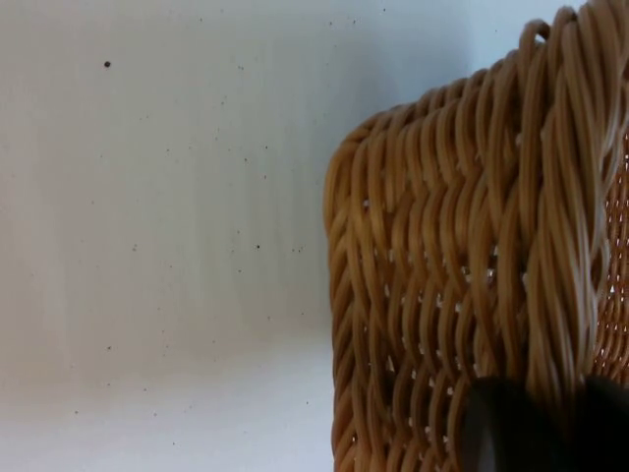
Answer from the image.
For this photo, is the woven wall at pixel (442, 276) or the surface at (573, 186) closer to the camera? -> surface at (573, 186)
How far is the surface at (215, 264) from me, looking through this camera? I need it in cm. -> 27.4
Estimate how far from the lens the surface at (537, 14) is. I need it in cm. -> 44.2
